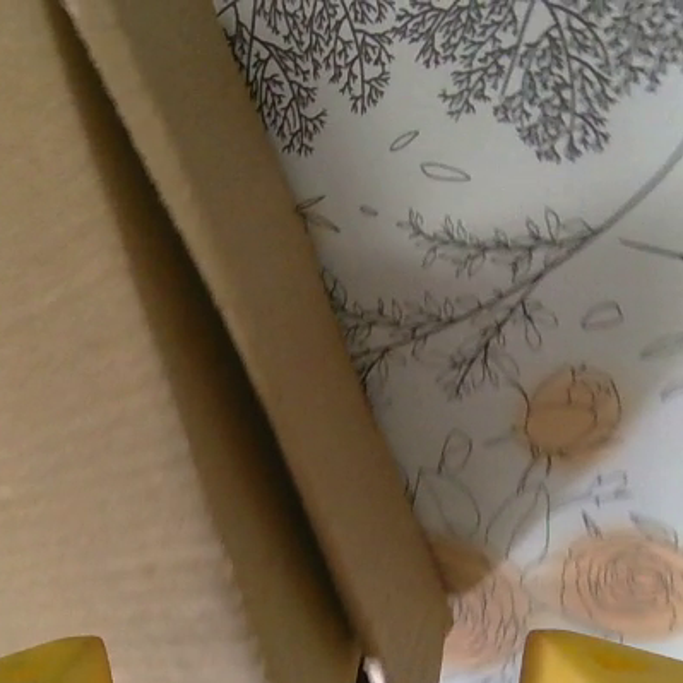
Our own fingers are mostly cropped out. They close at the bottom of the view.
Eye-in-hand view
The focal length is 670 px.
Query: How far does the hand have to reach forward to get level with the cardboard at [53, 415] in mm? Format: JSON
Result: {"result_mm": 38}
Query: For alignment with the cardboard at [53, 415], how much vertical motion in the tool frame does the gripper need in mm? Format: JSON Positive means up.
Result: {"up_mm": 21}
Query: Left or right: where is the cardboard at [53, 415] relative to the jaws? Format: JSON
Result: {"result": "left"}
